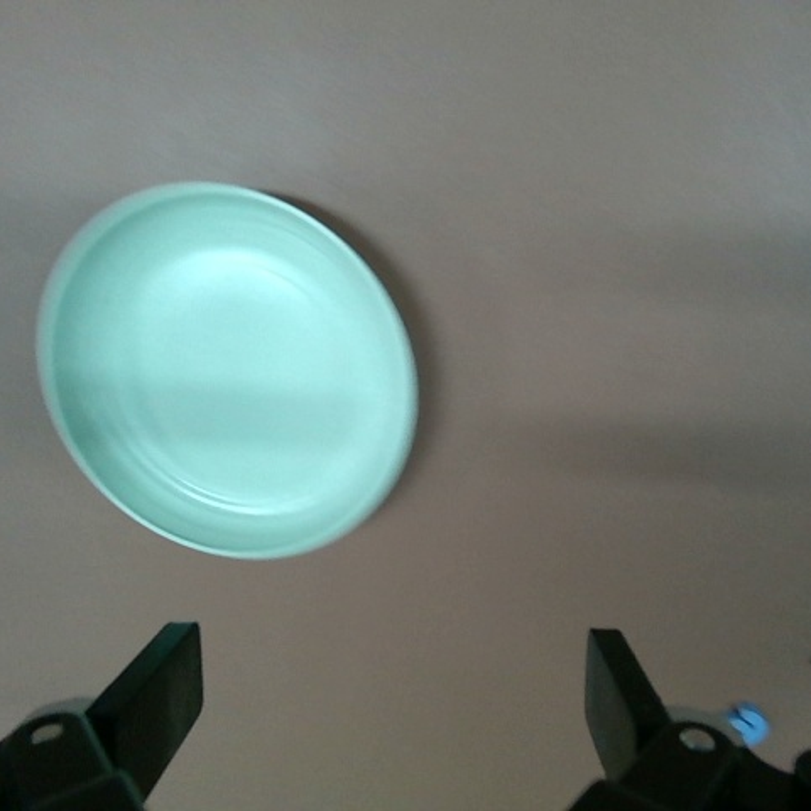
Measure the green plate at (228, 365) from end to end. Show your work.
Real span ~ 20.4 cm
Edge pixels: (84, 228), (371, 515)
Apparent span = sqrt((371 - 84)**2 + (515 - 228)**2) = 406 px
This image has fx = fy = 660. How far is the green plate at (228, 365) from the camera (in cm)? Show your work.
Distance = focal length * real span / apparent span = 660 * 20.4 / 406 = 33.2 cm
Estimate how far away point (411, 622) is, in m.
0.40
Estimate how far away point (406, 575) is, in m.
0.39
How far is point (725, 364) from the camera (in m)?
0.34
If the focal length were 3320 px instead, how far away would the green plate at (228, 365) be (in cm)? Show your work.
Distance = focal length * real span / apparent span = 3320 * 20.4 / 406 = 166.8 cm
